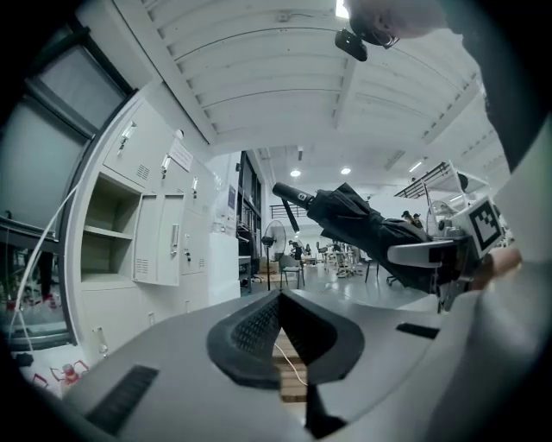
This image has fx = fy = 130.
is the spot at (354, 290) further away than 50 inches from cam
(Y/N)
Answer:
Y.
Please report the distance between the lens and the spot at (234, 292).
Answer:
1.314 metres.
